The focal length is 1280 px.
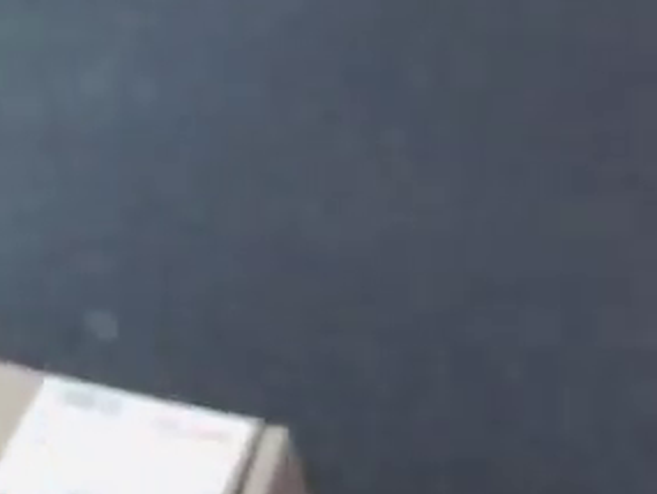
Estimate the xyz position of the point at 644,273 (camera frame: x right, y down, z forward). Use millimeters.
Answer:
(123, 11, 486)

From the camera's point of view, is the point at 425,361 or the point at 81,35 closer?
the point at 425,361

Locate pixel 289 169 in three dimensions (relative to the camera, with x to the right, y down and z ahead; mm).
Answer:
(-17, -33, 546)

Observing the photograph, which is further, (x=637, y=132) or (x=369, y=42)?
(x=369, y=42)

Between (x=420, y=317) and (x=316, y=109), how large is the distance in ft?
0.411

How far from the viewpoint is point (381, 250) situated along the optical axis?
51.1 centimetres

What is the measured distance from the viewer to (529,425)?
1.477 feet

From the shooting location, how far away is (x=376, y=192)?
1.742ft

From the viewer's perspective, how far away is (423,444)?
0.453 metres

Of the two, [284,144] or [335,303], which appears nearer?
[335,303]

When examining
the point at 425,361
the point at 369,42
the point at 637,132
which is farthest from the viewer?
the point at 369,42

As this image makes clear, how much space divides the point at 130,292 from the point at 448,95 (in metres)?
0.166

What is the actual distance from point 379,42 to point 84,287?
18.2cm

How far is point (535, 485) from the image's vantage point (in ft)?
1.424

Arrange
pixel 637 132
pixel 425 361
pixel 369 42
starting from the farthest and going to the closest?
pixel 369 42
pixel 637 132
pixel 425 361

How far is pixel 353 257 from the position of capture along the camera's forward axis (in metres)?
0.511

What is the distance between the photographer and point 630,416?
44.6 centimetres

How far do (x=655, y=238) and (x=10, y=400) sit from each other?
0.263 metres

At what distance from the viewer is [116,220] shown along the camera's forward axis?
541mm

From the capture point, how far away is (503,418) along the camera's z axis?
45.4cm

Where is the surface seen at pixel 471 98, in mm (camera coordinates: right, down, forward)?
(63, -66, 558)

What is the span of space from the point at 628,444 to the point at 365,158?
6.94 inches

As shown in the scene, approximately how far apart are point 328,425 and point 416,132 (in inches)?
5.86
